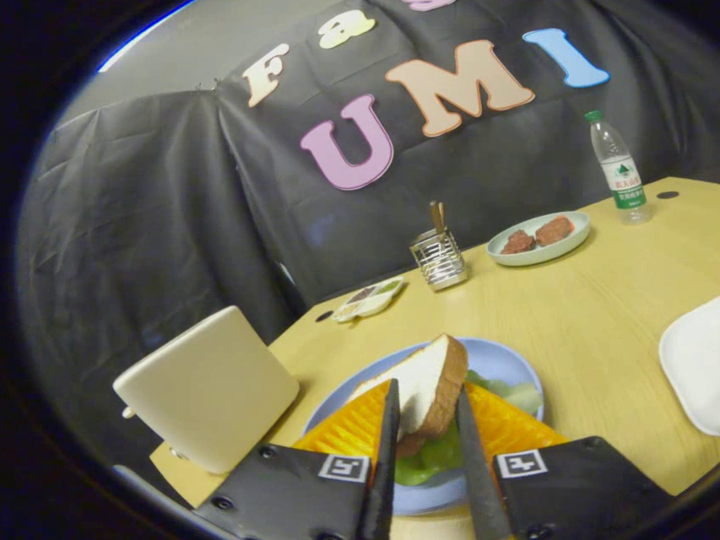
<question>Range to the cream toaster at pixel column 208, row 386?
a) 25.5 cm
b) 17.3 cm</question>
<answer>a</answer>
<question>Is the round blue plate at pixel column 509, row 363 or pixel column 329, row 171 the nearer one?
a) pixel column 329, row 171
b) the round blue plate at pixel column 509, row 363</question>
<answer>b</answer>
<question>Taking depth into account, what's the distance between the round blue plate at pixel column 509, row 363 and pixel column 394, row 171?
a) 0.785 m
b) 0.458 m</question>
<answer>a</answer>
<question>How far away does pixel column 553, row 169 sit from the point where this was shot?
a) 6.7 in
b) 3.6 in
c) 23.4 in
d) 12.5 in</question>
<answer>c</answer>
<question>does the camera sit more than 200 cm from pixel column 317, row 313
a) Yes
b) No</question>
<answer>b</answer>
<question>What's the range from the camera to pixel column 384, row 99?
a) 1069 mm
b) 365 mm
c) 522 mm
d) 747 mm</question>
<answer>d</answer>
